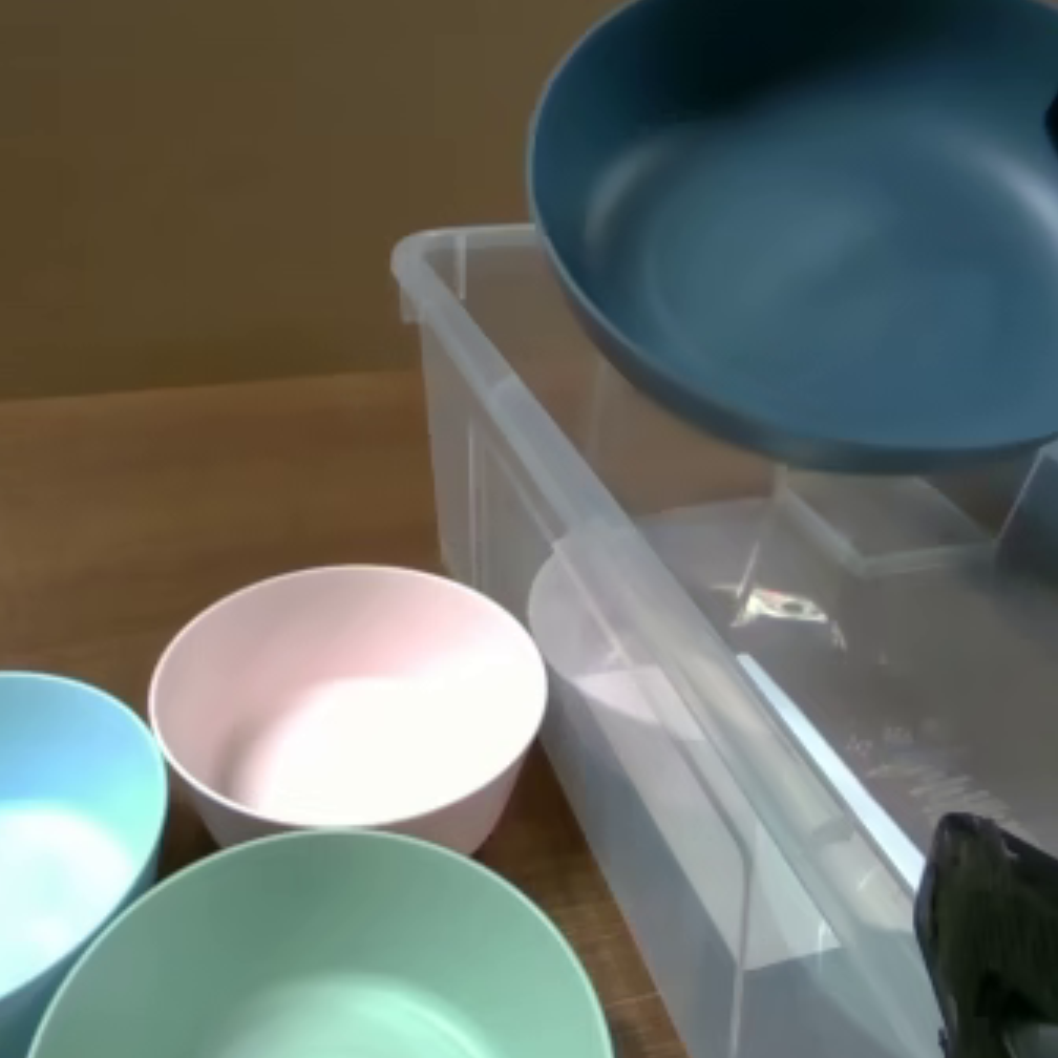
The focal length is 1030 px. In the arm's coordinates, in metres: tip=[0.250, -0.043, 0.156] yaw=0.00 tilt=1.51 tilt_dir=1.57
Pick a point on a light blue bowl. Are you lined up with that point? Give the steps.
Light blue bowl: pixel (11, 754)
Going straight down, the gripper lands: below the image
Error right in the image ≈ -0.130 m
Error up in the image ≈ 0.167 m
Image right, in the arm's axes = (cos(yaw), sin(yaw)) = (cos(0.00), sin(0.00)) = (1.000, 0.000)
Image up, in the arm's axes = (-sin(yaw), cos(yaw)) = (0.000, 1.000)
Move = error right · image right + error up · image up = -0.130 · (1.000, 0.000) + 0.167 · (0.000, 1.000) = (-0.130, 0.167) m
Target = tip + move = (0.250, -0.043) + (-0.130, 0.167) = (0.120, 0.124) m
Distance to move = √((-0.130)² + 0.167²) = 0.212 m
Lined up (within 0.02 m)? 0.212 ≥ 0.02, so no
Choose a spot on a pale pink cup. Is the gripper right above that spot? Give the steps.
Pale pink cup: pixel (347, 700)
Going straight down, the gripper lands: below the image
Error right in the image ≈ -0.030 m
Error up in the image ≈ 0.210 m
Image right, in the arm's axes = (cos(yaw), sin(yaw)) = (cos(0.00), sin(0.00)) = (1.000, 0.000)
Image up, in the arm's axes = (-sin(yaw), cos(yaw)) = (0.000, 1.000)
Move = error right · image right + error up · image up = -0.030 · (1.000, 0.000) + 0.210 · (0.000, 1.000) = (-0.030, 0.210) m
Target = tip + move = (0.250, -0.043) + (-0.030, 0.210) = (0.220, 0.167) m
Distance to move = √((-0.030)² + 0.210²) = 0.212 m
Lined up (within 0.02 m)? 0.212 ≥ 0.02, so no
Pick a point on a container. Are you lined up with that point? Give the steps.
Container: pixel (851, 659)
Going straight down, the gripper lands: below the image
Error right in the image ≈ 0.158 m
Error up in the image ≈ 0.242 m
Image right, in the arm's axes = (cos(yaw), sin(yaw)) = (cos(0.00), sin(0.00)) = (1.000, 0.000)
Image up, in the arm's axes = (-sin(yaw), cos(yaw)) = (0.000, 1.000)
Move = error right · image right + error up · image up = 0.158 · (1.000, 0.000) + 0.242 · (0.000, 1.000) = (0.158, 0.242) m
Target = tip + move = (0.250, -0.043) + (0.158, 0.242) = (0.408, 0.199) m
Distance to move = √(0.158² + 0.242²) = 0.289 m
Lined up (within 0.02 m)? 0.289 ≥ 0.02, so no
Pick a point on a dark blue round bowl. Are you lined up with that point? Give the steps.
Dark blue round bowl: pixel (886, 294)
Going straight down, the gripper lands: below the image
Error right in the image ≈ 0.144 m
Error up in the image ≈ 0.253 m
Image right, in the arm's axes = (cos(yaw), sin(yaw)) = (cos(0.00), sin(0.00)) = (1.000, 0.000)
Image up, in the arm's axes = (-sin(yaw), cos(yaw)) = (0.000, 1.000)
Move = error right · image right + error up · image up = 0.144 · (1.000, 0.000) + 0.253 · (0.000, 1.000) = (0.144, 0.253) m
Target = tip + move = (0.250, -0.043) + (0.144, 0.253) = (0.394, 0.210) m
Distance to move = √(0.144² + 0.253²) = 0.291 m
Lined up (within 0.02 m)? 0.291 ≥ 0.02, so no
